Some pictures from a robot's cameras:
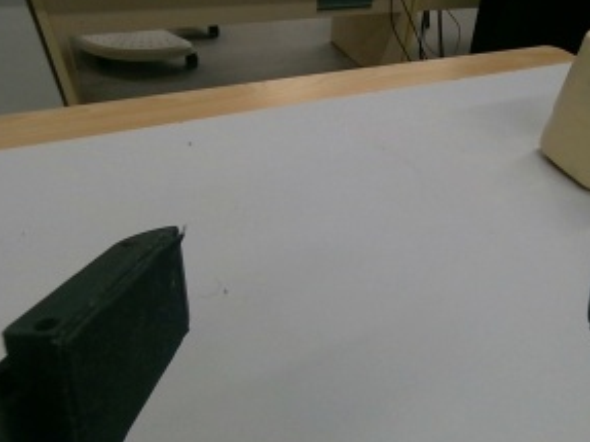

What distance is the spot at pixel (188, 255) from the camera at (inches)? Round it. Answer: 11
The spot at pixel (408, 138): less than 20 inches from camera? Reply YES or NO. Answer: YES
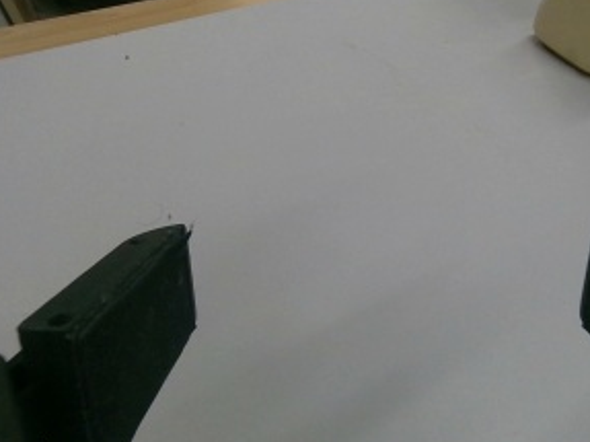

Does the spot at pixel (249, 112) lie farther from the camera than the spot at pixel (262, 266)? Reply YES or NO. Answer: YES
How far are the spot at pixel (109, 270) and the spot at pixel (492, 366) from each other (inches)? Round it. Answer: 6
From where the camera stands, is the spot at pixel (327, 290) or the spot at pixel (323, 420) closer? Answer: spot at pixel (323, 420)
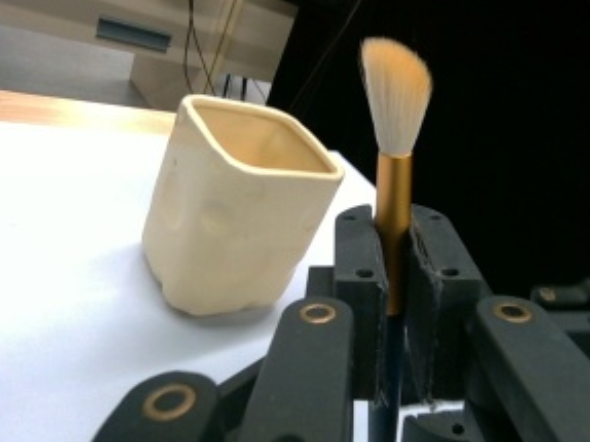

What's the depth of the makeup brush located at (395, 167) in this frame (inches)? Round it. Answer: 4
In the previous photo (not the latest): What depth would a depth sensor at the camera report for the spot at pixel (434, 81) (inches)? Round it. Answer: 12
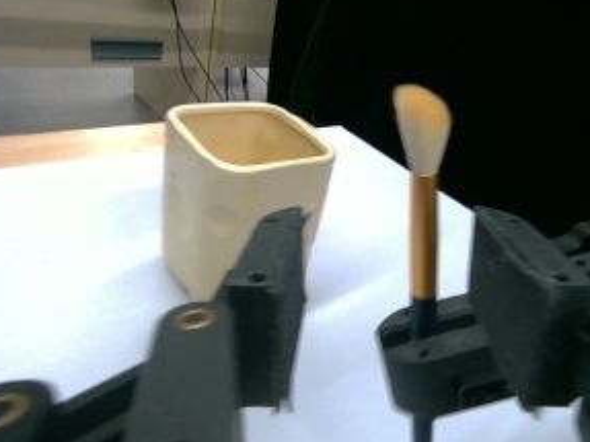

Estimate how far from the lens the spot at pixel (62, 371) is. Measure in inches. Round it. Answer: 9
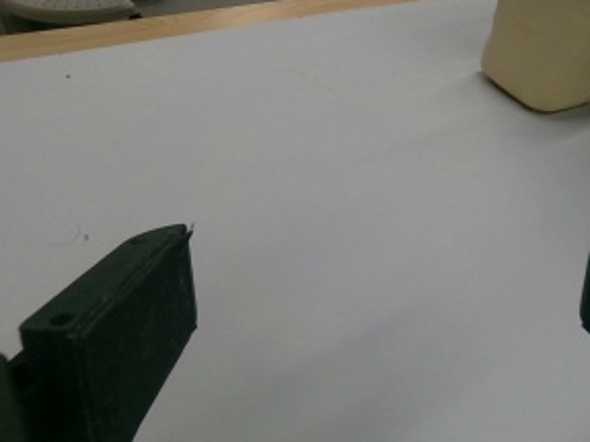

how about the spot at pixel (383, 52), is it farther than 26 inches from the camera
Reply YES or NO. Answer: NO
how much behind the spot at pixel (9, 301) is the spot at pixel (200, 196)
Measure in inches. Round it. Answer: 2
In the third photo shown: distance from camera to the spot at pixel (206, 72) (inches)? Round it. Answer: 61
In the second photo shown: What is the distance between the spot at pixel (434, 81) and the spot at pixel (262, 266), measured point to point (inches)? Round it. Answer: 7
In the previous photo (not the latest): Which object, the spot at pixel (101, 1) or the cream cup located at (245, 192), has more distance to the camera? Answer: spot at pixel (101, 1)
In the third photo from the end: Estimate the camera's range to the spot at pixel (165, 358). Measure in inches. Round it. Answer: 10
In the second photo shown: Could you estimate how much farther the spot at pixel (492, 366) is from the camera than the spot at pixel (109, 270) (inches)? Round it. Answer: 4
